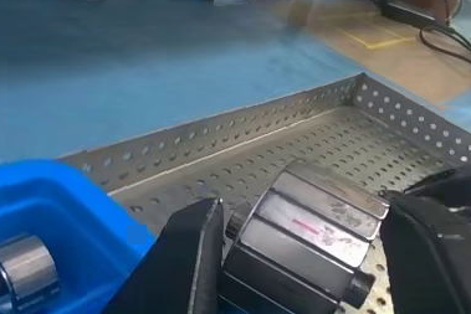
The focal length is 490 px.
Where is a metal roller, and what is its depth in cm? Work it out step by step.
Position in the image: (300, 248)
Opposite edges: (234, 212), (365, 297)
Apparent size = √((365 - 234)² + (297 - 212)²) = 156 px
Real size ≈ 2.9 cm
Depth = focal length · real size / apparent size = 490 · 2.9 / 156 = 9.1 cm
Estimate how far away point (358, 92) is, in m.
0.56
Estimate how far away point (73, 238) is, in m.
0.21
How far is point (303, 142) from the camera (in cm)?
44.9
